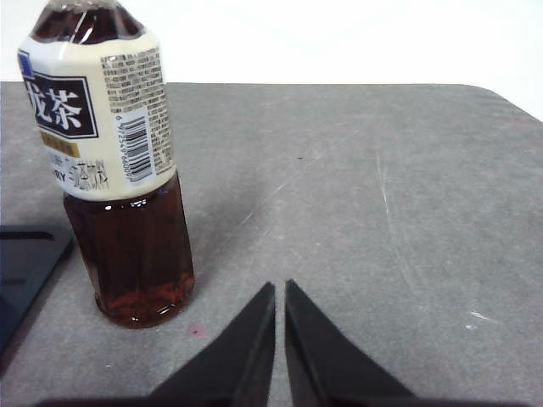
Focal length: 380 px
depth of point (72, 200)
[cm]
19.6 centimetres
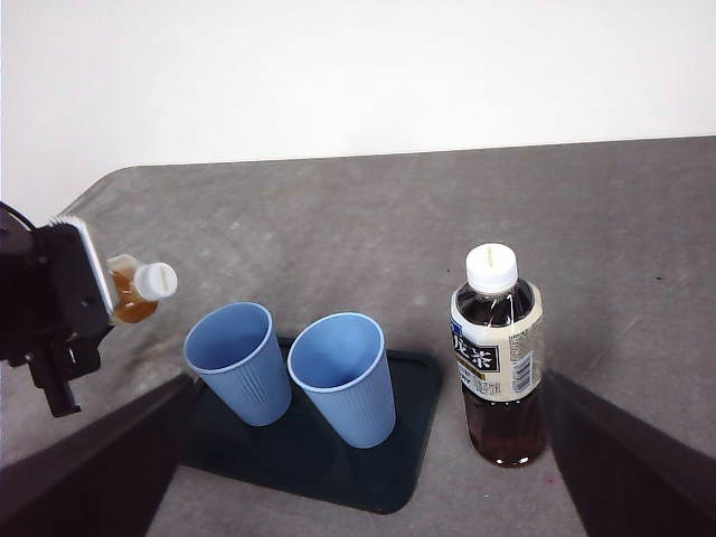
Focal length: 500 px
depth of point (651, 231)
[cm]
58.4 centimetres
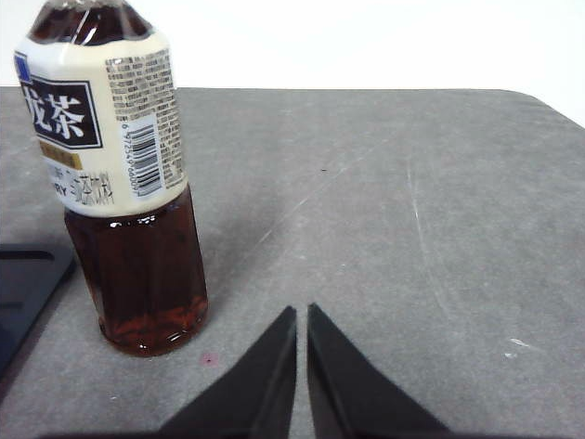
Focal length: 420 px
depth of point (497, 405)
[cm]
22.6 centimetres
